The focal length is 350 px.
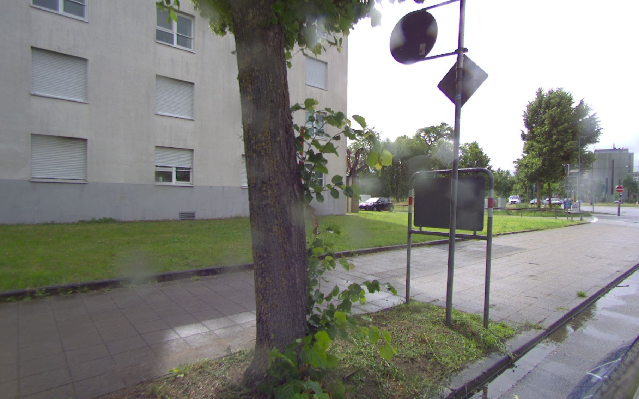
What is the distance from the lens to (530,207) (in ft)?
105

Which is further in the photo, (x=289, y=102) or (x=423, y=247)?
(x=423, y=247)

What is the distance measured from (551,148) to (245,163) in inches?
1175

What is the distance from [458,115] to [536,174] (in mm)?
35374

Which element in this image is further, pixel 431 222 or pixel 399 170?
pixel 399 170

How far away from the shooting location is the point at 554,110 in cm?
3235

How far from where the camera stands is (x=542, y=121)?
3367 centimetres

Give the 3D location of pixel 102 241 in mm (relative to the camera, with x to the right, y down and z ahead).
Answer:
(-4942, 922, 7930)

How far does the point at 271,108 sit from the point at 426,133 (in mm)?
61591

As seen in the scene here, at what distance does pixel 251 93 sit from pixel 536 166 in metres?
36.5

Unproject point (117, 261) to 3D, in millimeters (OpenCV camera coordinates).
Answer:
(-3409, 1015, 5882)

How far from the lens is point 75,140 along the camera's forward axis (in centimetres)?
1206

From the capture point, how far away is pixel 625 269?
24.5 feet

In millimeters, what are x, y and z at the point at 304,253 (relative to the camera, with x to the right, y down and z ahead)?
(-305, 1097, 7343)

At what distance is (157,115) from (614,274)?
14.6 m

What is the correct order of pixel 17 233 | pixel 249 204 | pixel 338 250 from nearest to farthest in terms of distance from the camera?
1. pixel 338 250
2. pixel 17 233
3. pixel 249 204

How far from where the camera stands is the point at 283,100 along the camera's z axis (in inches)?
94.5

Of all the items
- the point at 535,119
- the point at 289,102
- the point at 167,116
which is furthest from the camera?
the point at 535,119

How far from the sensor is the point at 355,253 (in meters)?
7.95

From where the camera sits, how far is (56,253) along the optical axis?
6.31 metres

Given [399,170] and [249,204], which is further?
[399,170]

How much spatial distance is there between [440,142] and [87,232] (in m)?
51.0

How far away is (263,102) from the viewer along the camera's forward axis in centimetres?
235
